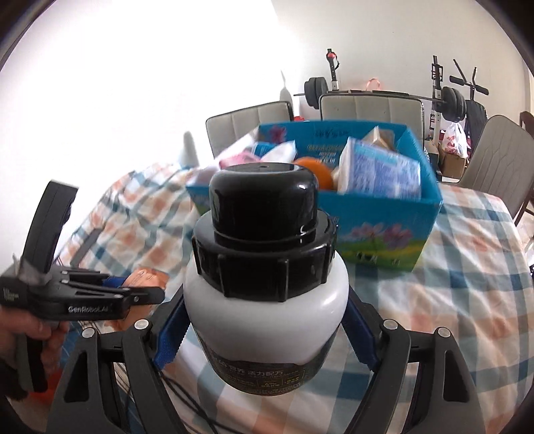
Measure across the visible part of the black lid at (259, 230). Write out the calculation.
Actual size ≈ 5.5 cm
Edges: (196, 224), (335, 238)
Size in the image = √((335 - 196)² + (238 - 224)²) = 140 px
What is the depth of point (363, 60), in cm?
130.7
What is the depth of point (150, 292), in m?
0.191
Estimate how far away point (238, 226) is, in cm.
6.6
